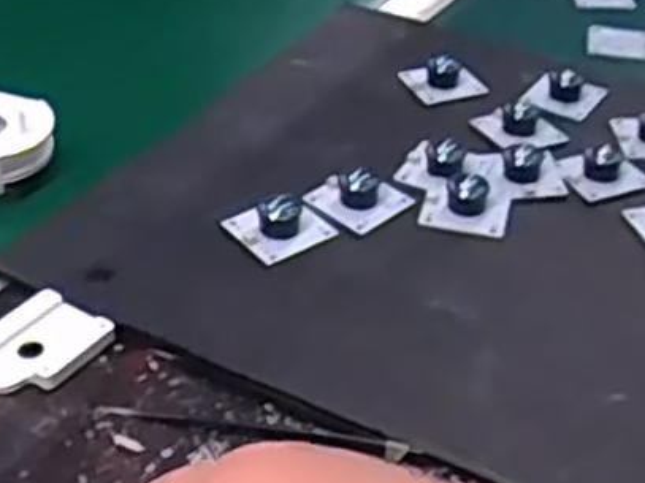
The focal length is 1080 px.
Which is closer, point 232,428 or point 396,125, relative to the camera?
point 232,428

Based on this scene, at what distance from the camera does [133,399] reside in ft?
1.538

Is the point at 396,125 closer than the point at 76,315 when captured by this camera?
No

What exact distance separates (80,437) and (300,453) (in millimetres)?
141

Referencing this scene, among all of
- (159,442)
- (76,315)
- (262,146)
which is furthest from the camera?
(262,146)

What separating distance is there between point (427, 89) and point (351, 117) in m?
0.054

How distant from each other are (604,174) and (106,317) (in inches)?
11.17

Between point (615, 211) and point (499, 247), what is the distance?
2.96 inches

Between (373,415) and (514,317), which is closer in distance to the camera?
(373,415)

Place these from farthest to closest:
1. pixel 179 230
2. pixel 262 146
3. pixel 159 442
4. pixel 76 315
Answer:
pixel 262 146 → pixel 179 230 → pixel 76 315 → pixel 159 442

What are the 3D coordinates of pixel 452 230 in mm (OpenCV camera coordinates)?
(67, -6, 558)

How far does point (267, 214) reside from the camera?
54.2 cm

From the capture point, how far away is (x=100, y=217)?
1.828 feet

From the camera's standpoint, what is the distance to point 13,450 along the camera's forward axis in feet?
1.457

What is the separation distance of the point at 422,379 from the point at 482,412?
3.1 cm

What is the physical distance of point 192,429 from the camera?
45.5 centimetres

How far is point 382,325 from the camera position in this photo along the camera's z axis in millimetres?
499

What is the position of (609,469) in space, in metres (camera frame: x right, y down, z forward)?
(0.115, 0.091, 0.433)

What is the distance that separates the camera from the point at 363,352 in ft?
1.588

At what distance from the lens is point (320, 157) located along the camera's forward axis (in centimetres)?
62.5

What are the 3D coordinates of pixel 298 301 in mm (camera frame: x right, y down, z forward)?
(-11, 28, 511)

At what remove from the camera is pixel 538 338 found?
0.497 meters

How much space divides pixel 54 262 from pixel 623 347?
0.897ft
